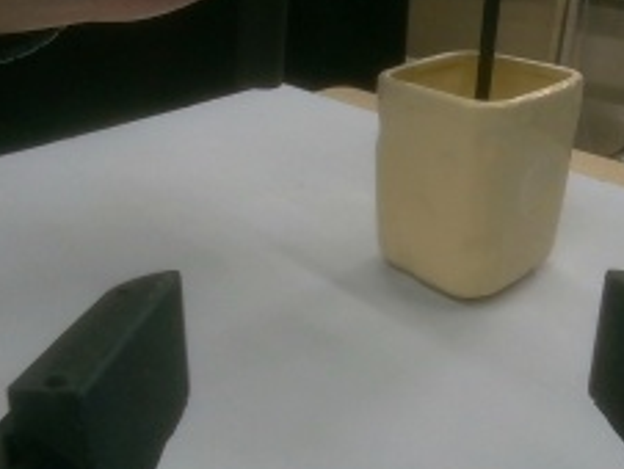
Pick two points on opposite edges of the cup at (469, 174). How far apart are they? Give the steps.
True size ≈ 9.8 cm
Opposite edges: (376, 172), (564, 178)
Size in the image = sqrt((564 - 376)^2 + (178 - 172)^2) = 188 px
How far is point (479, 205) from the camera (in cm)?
29.1
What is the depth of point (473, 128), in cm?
27.0
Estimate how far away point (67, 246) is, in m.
0.391
